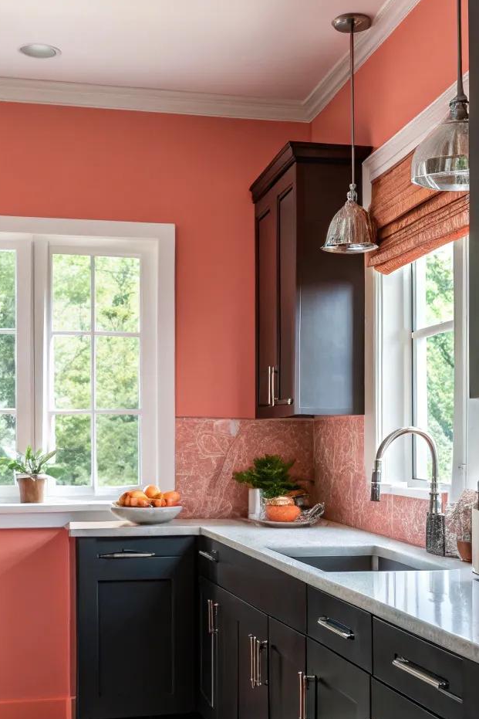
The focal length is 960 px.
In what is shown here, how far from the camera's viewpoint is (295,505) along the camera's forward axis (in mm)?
4124

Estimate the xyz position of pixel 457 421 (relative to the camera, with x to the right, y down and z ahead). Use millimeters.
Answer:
(706, 200, 3094)

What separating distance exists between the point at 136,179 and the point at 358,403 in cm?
157

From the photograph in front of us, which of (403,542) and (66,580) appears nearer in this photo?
(403,542)

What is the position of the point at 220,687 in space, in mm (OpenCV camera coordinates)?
(-76, 1291, 3706)

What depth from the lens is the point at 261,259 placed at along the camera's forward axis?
4.60m

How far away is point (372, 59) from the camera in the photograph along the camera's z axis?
3.94 m

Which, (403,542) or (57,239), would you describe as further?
(57,239)

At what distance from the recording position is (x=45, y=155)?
4510 mm

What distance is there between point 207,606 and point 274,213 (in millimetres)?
1756

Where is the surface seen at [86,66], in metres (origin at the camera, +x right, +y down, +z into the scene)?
(-0.68, -1.29, 4.30)

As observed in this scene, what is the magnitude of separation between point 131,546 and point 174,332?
43.0 inches

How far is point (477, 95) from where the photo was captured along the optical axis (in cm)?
234

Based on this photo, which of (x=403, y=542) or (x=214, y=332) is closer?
(x=403, y=542)

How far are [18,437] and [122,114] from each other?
1.60 m

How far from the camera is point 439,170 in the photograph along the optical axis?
2491mm

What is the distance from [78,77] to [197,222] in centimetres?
85

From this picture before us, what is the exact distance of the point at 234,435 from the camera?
4604 mm

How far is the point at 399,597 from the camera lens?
2160 mm

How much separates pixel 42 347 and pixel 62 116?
3.56 ft

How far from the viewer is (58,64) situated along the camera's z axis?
4.28 meters
